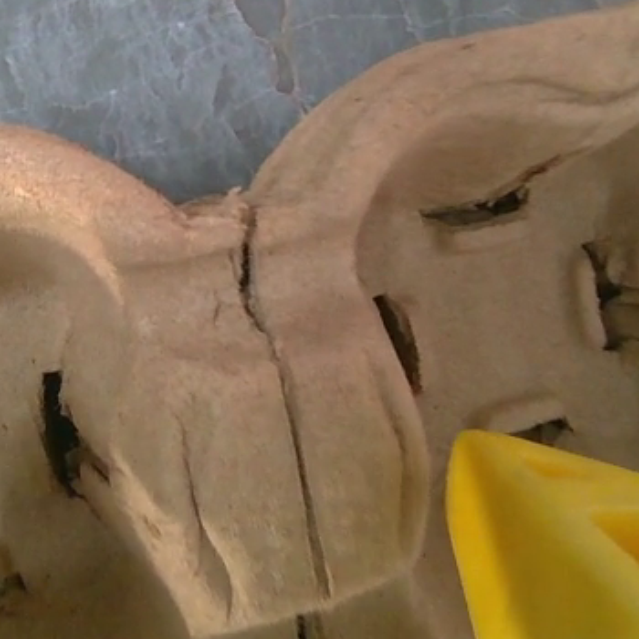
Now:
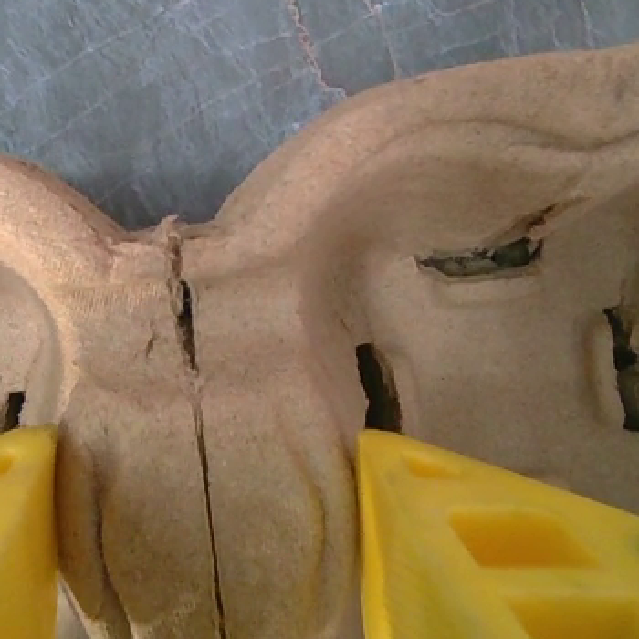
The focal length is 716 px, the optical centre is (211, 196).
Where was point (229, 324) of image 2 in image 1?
moved
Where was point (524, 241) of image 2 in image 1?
moved
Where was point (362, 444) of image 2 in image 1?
moved
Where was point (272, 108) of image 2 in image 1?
[160, 4]
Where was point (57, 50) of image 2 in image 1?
out of view
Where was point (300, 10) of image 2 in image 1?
out of view
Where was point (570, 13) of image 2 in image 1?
out of view
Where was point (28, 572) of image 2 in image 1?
on the gripper
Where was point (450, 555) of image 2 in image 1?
on the gripper
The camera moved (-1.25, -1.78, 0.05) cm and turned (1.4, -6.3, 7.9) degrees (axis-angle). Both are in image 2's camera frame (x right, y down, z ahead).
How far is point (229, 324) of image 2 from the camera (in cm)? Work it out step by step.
Same point in image 1: it moved, so can't triangulate
Depth: about 8.5 cm
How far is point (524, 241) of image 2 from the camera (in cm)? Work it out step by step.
Same point in image 1: it moved, so can't triangulate
Depth: about 11.8 cm
